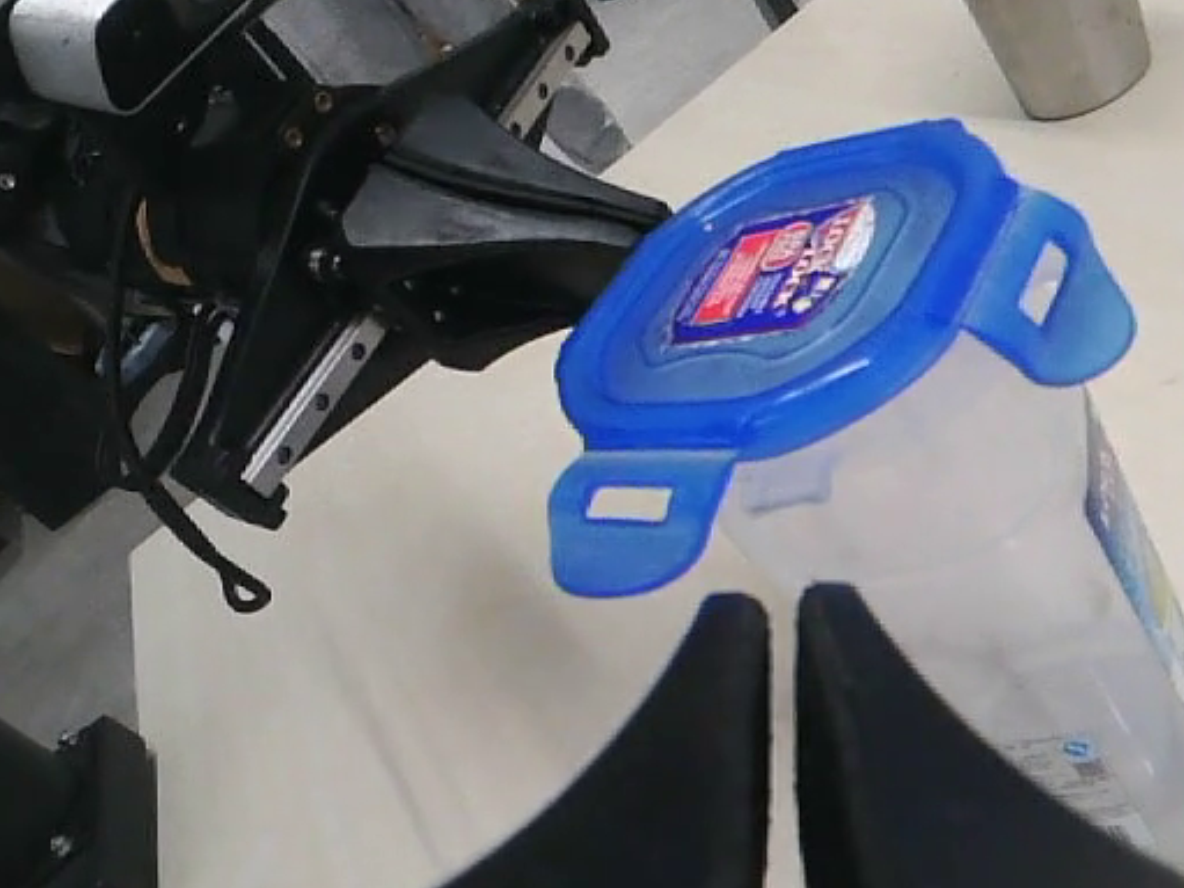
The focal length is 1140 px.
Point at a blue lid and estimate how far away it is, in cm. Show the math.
Pixel: (795, 295)
Edge pixels: (585, 435), (1063, 204)
Span in the image = sqrt((1063 - 585)**2 + (435 - 204)**2) = 531 px
Physical span ~ 8.8 cm
Distance from the camera = focal length * physical span / span in the image = 1140 * 8.8 / 531 = 18.9 cm
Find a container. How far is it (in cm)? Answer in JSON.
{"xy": [837, 365], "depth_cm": 17.4}
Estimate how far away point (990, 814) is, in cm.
7.2
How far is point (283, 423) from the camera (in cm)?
26.2
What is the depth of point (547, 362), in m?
0.629
